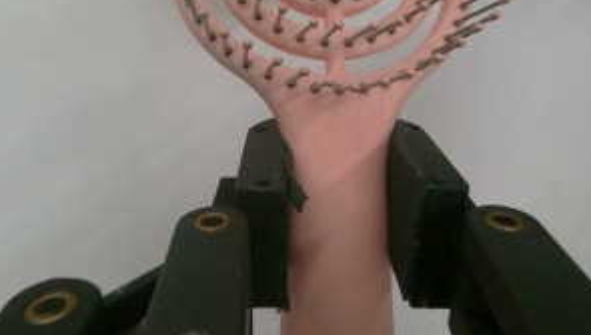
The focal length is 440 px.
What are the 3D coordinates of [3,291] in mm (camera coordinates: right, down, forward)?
(-112, 47, 166)

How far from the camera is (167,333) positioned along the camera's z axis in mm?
53

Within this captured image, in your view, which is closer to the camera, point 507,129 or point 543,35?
point 507,129

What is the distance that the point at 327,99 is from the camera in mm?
89

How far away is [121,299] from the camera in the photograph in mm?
68

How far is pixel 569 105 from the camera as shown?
0.218 meters

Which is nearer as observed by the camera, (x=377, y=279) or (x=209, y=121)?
(x=377, y=279)

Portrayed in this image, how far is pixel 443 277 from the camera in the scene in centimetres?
8.3

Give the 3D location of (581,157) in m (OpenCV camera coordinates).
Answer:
(0.135, -0.005, 0.206)

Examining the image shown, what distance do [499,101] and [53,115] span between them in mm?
215

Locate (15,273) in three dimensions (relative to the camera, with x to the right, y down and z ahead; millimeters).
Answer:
(-109, 41, 168)

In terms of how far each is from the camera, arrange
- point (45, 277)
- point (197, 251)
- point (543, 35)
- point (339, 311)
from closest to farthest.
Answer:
point (197, 251)
point (339, 311)
point (45, 277)
point (543, 35)

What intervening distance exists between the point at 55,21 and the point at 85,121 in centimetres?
6.6

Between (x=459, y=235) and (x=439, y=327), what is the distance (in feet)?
0.354

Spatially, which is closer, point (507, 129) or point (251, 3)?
point (251, 3)

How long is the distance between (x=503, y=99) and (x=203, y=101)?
0.487 feet

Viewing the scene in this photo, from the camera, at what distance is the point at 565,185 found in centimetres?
19.9

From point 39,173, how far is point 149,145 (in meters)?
0.048

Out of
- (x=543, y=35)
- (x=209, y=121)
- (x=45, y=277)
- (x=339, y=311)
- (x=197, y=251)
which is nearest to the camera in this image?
(x=197, y=251)

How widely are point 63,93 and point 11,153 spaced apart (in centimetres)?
3.6

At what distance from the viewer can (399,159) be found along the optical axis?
0.291 feet

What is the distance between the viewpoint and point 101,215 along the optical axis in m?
0.180

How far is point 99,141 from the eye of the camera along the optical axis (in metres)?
0.194
